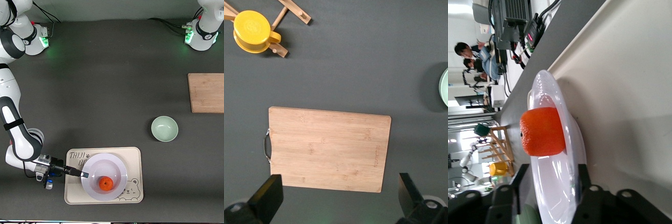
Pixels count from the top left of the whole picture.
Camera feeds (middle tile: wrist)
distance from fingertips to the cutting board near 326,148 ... 40cm
